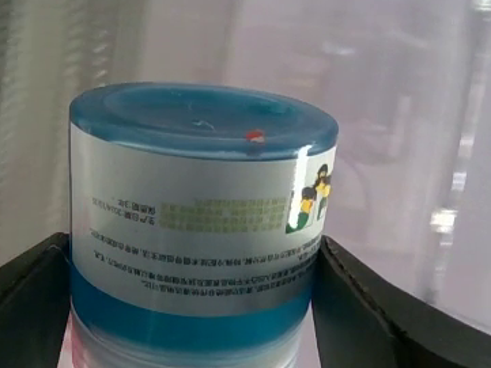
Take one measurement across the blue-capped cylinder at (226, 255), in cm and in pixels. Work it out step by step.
Real size ~ 5.6 cm
Endpoints: (71, 255), (316, 255)
Apparent size = 316 - 71 = 245 px
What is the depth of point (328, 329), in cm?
12.4
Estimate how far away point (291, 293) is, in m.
0.119
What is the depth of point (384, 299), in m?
0.097
